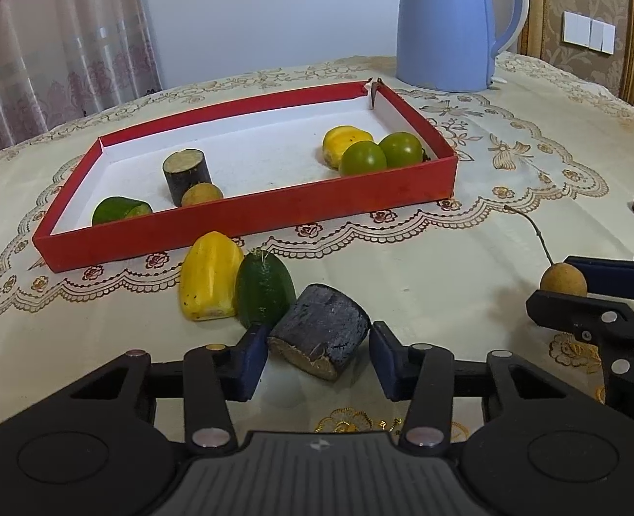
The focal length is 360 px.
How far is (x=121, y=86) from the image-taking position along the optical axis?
1.065 m

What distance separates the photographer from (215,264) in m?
0.189

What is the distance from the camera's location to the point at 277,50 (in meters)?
1.067

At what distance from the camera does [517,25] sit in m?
0.375

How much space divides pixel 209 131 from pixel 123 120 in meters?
0.223

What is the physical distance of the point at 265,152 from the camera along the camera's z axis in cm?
32.9

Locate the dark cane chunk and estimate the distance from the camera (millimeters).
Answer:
[320,338], 138 millimeters

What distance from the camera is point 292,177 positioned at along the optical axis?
29.2cm

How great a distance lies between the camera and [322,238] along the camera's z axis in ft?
0.769

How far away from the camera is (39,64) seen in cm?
68.0

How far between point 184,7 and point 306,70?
799 millimetres

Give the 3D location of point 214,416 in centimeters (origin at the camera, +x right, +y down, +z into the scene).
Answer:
(-2.1, 3.3, 6.8)

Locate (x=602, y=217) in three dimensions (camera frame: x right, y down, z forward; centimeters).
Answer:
(23.1, -3.0, 22.8)

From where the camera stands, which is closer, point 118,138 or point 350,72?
point 118,138

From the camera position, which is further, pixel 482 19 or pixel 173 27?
pixel 173 27

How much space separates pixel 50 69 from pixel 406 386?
1.152 metres

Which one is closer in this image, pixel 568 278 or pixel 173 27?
pixel 568 278

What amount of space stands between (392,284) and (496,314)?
0.202 feet
